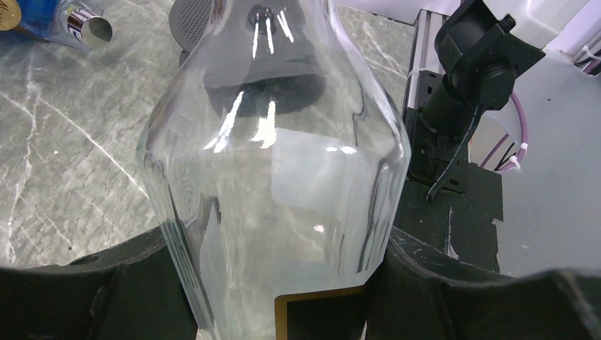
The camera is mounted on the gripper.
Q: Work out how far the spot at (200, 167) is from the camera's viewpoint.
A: Looks like 6.3 cm.
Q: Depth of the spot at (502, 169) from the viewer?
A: It's 37.3 cm away.
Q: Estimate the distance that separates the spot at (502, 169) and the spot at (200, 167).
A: Roughly 41.2 cm.
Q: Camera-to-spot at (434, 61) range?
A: It's 48.3 cm away.
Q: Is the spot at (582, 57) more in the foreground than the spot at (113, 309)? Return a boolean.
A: False
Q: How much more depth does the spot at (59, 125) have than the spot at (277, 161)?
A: The spot at (59, 125) is 26.8 cm farther back.
